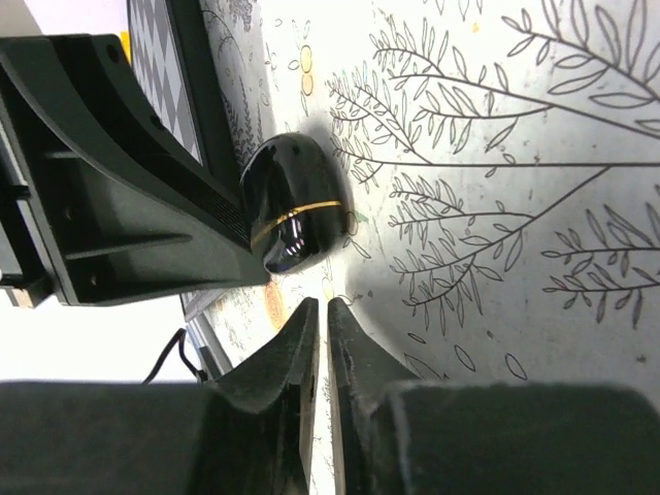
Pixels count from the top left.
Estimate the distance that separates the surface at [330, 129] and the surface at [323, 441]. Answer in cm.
14.8 cm

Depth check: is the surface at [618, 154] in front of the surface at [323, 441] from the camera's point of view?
Yes

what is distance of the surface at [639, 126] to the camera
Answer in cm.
6.2 cm

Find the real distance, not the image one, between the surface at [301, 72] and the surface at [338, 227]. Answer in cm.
5.7 cm

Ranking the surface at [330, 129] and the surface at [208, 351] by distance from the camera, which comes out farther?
The surface at [208, 351]

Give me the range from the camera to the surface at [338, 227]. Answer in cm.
14.5 cm

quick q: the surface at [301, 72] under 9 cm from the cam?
No

